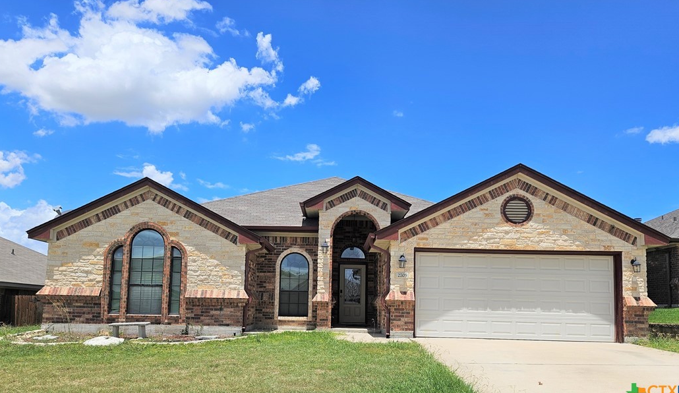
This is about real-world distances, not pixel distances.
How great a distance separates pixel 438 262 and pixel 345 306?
5.56m

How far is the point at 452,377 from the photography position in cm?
909

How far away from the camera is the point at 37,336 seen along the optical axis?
52.2ft

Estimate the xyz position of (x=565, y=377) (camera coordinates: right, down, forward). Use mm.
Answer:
(3746, 2994, 9827)

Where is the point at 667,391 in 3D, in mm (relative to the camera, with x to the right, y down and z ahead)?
(4842, 2877, 8774)

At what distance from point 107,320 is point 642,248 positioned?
1488 cm

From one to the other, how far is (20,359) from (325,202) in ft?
31.7

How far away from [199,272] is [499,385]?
400 inches

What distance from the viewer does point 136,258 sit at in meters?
17.1

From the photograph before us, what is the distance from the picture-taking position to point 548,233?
53.1ft

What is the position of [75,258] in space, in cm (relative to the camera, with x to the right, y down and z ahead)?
(-757, 177, 1698)

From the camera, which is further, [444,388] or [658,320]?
[658,320]

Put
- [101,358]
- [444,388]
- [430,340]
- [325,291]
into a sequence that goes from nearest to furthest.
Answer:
[444,388] → [101,358] → [430,340] → [325,291]

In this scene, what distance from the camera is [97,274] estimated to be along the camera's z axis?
16.9m

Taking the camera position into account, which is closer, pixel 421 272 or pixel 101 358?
pixel 101 358

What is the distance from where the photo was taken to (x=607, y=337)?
16.0 m

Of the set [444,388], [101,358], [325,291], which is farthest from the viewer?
[325,291]

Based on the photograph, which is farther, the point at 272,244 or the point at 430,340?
the point at 272,244

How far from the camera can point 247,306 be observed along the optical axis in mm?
17388

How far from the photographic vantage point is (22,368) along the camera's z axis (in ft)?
35.6

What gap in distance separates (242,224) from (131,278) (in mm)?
3896

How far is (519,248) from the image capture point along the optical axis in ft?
53.0

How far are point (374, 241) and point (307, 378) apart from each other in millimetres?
7316
